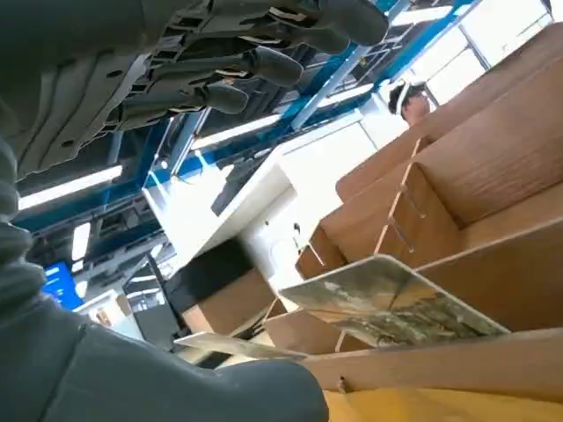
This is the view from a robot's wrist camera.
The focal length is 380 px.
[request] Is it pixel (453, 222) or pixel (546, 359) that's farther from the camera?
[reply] pixel (453, 222)
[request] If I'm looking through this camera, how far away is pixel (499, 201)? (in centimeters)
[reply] It's roughly 20.4 cm from the lens.
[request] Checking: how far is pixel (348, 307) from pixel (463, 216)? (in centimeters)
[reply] That's roughly 14.1 cm.
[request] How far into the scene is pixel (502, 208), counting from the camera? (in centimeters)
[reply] Roughly 20.4 cm from the viewpoint.
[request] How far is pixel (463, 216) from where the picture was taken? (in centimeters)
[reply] Roughly 22.2 cm from the viewpoint.
